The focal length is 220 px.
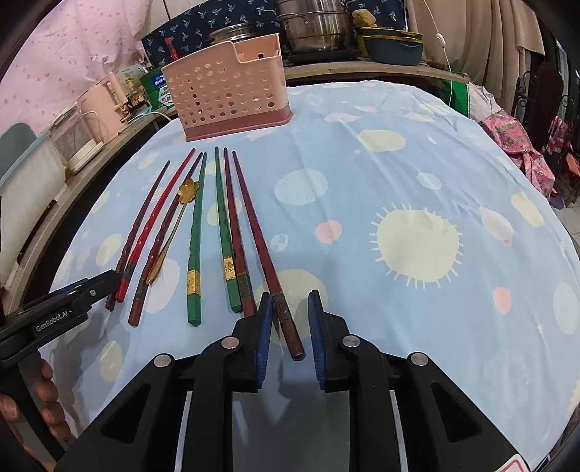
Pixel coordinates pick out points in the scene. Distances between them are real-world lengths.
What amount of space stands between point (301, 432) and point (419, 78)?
905mm

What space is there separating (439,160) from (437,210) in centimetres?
7.8

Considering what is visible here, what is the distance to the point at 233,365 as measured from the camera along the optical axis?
0.210 ft

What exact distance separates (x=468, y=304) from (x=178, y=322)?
0.597 ft

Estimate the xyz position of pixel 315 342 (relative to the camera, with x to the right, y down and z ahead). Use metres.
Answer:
(0.009, 0.039, 0.084)

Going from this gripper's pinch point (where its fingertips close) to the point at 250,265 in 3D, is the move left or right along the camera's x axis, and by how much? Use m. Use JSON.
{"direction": "left", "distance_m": 0.028}

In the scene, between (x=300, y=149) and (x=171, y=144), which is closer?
(x=300, y=149)

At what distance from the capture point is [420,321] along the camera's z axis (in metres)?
0.102

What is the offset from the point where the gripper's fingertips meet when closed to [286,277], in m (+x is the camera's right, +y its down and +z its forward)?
(-0.004, -0.016, 0.007)

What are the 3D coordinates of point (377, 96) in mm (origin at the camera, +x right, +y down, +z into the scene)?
(160, -274, 330)

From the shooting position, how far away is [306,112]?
11.84 inches

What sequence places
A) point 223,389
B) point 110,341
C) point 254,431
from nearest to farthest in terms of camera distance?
point 223,389, point 254,431, point 110,341

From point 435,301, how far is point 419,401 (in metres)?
0.080

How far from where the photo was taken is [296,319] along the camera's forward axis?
0.118 metres

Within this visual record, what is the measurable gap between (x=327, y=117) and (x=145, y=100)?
95.1 cm

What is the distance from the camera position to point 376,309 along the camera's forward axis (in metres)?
0.112

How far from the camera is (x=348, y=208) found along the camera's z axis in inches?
6.34

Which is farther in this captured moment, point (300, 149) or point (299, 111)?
point (299, 111)

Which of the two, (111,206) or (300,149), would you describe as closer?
(300,149)

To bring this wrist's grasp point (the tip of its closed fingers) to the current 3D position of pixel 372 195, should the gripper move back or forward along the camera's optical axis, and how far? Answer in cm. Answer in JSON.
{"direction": "forward", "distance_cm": 3.6}

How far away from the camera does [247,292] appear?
130 mm

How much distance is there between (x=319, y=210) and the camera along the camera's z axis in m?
0.165

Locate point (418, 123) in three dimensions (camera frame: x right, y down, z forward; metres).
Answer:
(0.170, -0.161, 0.234)

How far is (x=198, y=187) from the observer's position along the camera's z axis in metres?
0.213

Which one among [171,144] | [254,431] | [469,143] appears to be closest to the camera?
[254,431]

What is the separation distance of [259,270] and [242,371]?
85 mm

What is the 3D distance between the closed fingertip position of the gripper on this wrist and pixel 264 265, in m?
0.032
